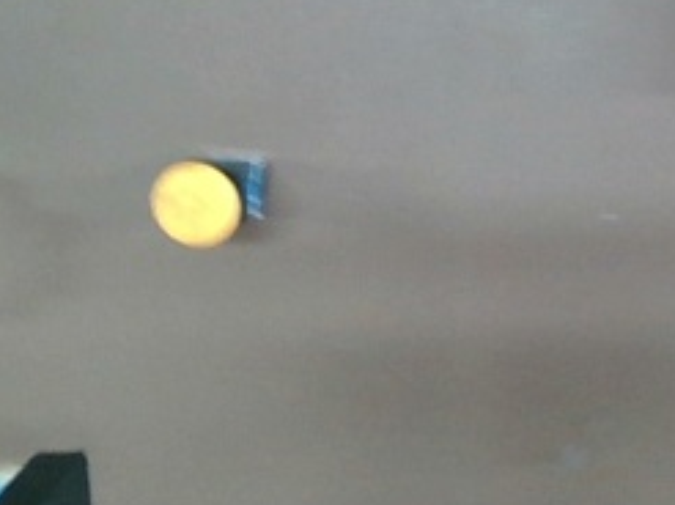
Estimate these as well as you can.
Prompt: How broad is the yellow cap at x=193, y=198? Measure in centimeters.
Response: Approximately 4.1 centimeters.

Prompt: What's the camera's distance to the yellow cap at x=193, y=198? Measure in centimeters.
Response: Its depth is about 49.9 centimeters.

